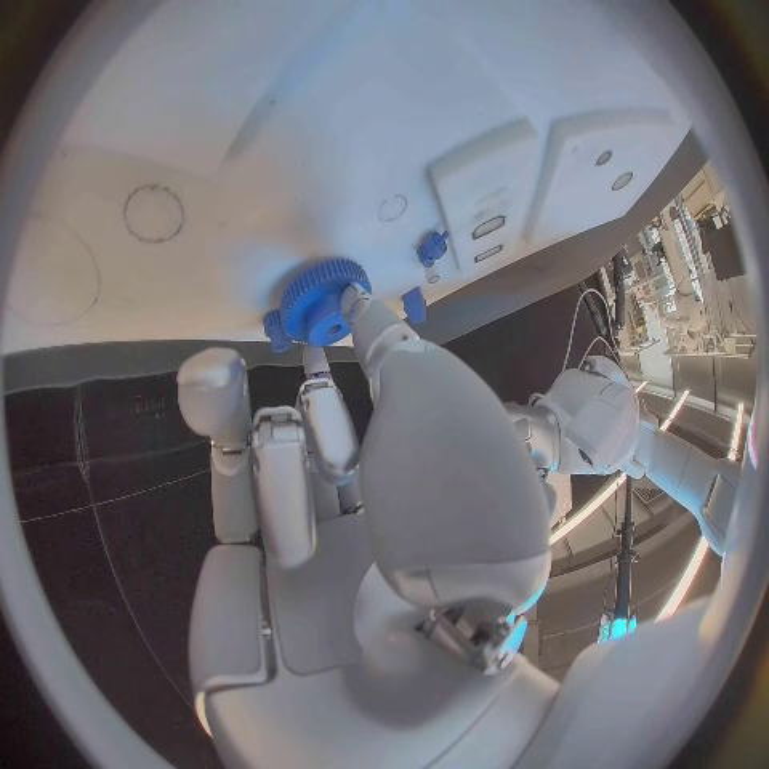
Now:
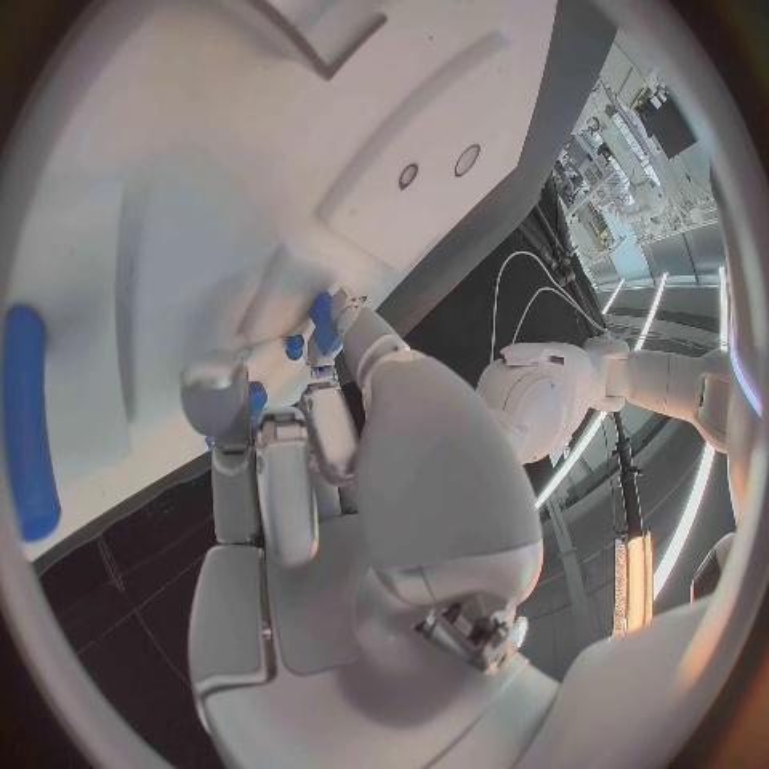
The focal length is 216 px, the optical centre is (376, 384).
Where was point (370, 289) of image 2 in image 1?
[506, 245]
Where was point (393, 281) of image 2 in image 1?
[511, 256]
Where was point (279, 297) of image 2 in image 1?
[492, 165]
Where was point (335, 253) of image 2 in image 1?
[530, 176]
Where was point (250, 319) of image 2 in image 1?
[456, 161]
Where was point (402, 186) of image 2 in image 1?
[594, 164]
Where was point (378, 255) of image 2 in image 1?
[541, 211]
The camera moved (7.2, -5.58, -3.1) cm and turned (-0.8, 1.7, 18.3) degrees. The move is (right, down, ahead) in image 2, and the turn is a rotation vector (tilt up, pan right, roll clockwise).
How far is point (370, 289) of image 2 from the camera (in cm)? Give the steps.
In image 1: (506, 245)
Lens distortion: too large to triangulate
Estimated depth ≈ 17.5 cm
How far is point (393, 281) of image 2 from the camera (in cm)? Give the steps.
In image 1: (511, 256)
Lens distortion: too large to triangulate
Estimated depth ≈ 20.8 cm
